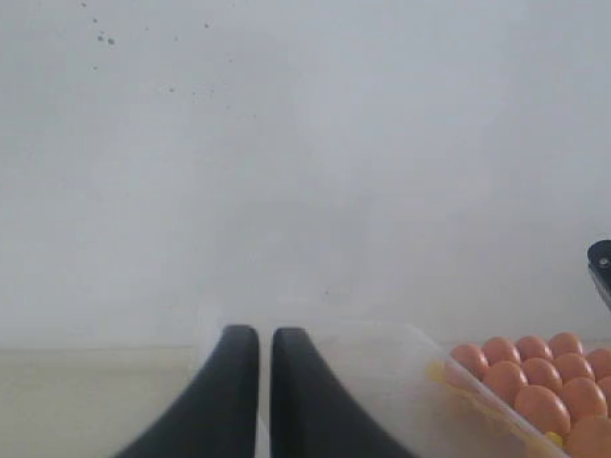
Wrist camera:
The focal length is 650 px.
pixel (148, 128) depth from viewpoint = 598 millimetres.
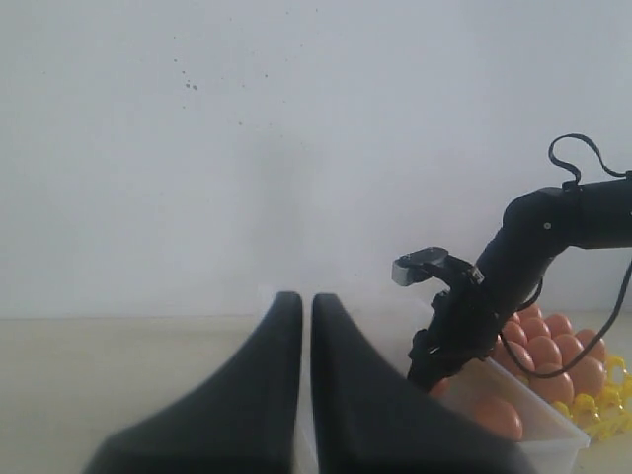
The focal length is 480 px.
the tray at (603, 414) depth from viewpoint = 501 millimetres.
